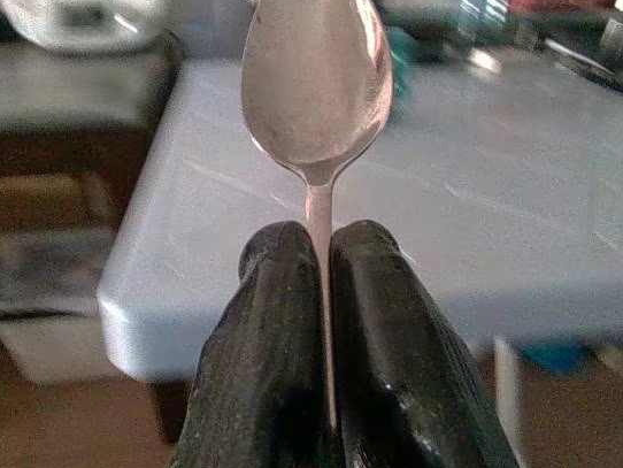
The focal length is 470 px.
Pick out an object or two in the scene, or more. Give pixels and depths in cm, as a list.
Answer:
- shiny spoon (316, 66): 12.5 cm

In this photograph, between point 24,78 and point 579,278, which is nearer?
point 579,278

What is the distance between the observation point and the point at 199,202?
0.334m

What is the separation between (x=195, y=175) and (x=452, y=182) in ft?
0.690

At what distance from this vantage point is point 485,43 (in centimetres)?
90.3

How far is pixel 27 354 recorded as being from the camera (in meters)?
1.024

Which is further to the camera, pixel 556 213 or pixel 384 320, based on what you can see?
pixel 556 213

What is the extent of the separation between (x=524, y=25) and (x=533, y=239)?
0.815 metres

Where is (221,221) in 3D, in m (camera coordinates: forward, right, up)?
(0.311, -0.061, 0.009)

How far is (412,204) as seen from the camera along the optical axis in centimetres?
34.3

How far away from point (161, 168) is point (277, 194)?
11.6cm

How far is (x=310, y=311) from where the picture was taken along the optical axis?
0.228ft

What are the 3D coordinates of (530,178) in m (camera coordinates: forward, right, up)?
(0.396, 0.184, 0.047)

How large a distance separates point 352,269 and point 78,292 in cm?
101.8

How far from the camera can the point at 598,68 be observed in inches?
31.88

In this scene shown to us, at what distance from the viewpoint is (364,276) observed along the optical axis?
0.074 metres

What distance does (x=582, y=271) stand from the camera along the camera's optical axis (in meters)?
0.276
